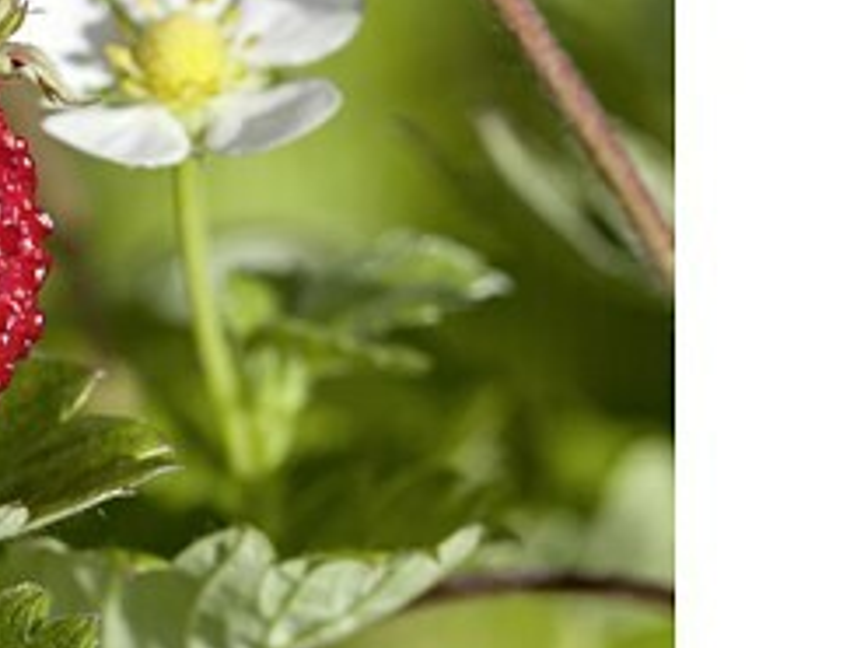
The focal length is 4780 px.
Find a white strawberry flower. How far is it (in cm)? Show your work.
Position in the image: (187, 40)
Edge pixels: (22, 43), (362, 22)
Span in pixels = √((362 - 22)² + (43 - 22)²) = 341 px
Physical span ≈ 1.3 cm
Depth = focal length × physical span / span in pixels = 4780 × 1.3 / 341 = 18.2 cm
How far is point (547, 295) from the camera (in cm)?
20.5
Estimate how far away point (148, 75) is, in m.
0.185
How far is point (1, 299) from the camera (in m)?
0.161
